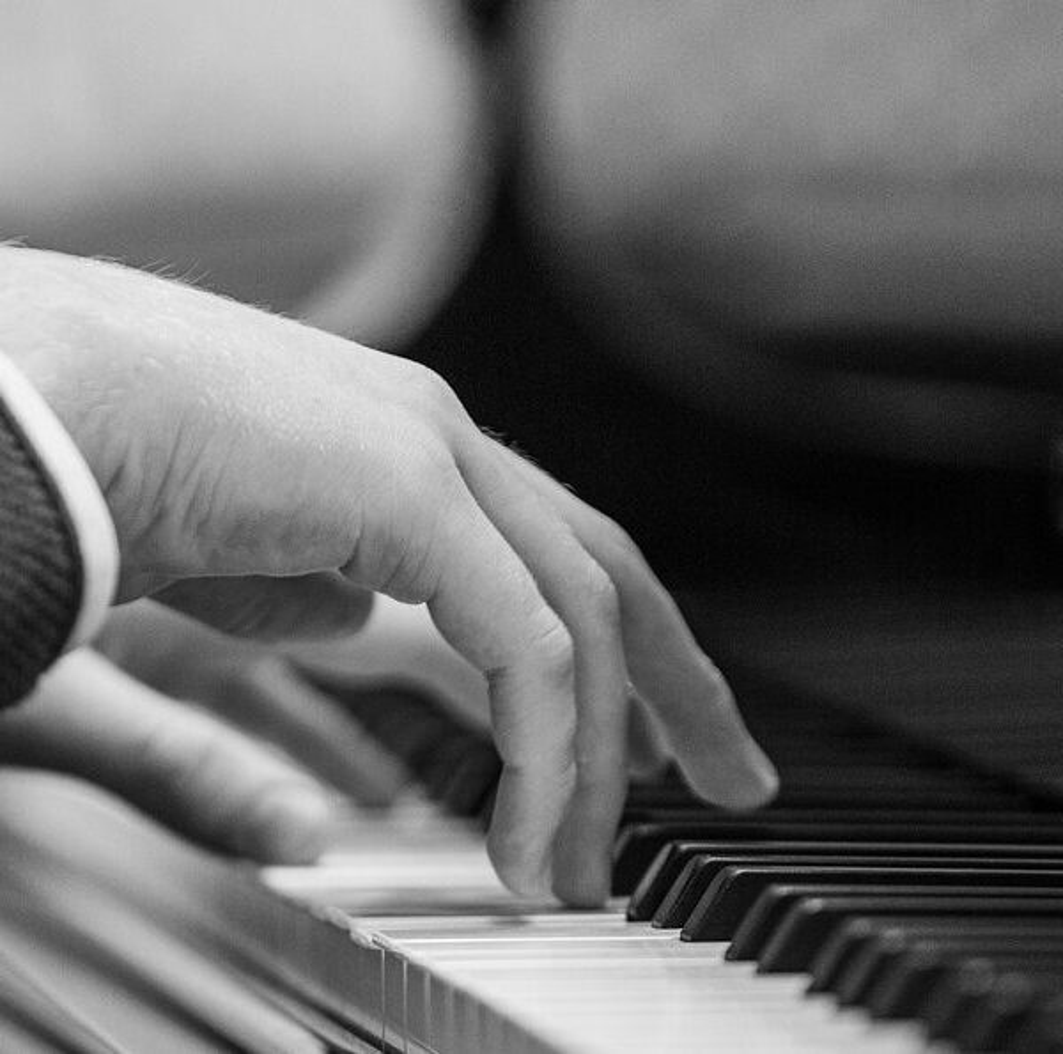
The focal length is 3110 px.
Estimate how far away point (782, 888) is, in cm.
55.7
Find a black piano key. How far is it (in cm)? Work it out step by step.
Position in the image: (955, 996)
Edges: (927, 1035), (985, 961)
Span in the image = sqrt((985 - 927)**2 + (1035 - 961)**2) = 94 px
Real span ~ 1.5 cm
Depth = focal length * real span / span in the image = 3110 * 1.5 / 94 = 49.6 cm
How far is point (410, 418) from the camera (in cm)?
59.7
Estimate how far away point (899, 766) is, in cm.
69.4
